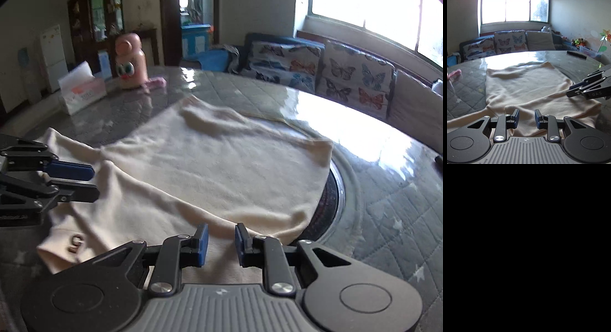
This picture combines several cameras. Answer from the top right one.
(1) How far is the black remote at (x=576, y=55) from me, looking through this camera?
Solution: Around 0.591 m.
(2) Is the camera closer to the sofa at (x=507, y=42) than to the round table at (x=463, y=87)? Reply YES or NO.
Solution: NO
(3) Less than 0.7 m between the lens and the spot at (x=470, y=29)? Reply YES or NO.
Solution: NO
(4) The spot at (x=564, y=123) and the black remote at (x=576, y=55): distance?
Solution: 0.636 m
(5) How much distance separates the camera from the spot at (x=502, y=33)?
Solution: Roughly 1.478 m.
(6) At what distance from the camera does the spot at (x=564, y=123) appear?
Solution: I'd estimate 0.083 m.
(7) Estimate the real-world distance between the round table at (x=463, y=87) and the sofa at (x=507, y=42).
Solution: ~1.471 m
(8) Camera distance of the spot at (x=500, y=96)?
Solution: 0.223 m or so.
